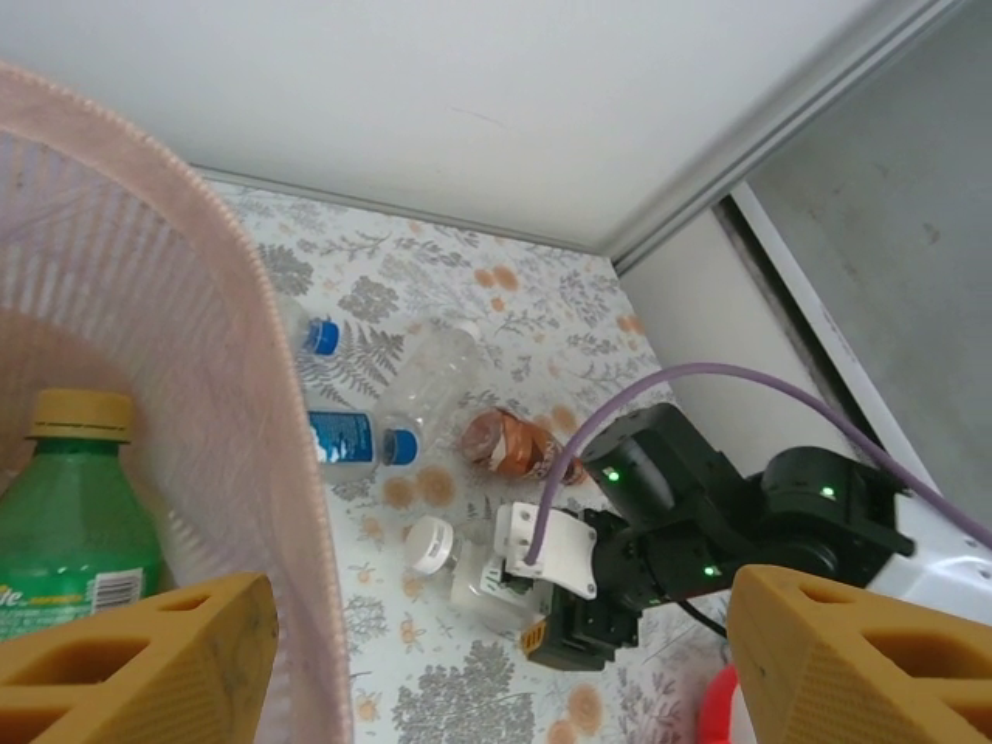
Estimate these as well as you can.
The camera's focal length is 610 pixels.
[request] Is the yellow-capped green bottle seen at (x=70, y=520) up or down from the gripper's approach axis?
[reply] Down.
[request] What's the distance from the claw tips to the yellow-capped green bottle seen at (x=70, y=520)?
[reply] Around 18.8 centimetres.
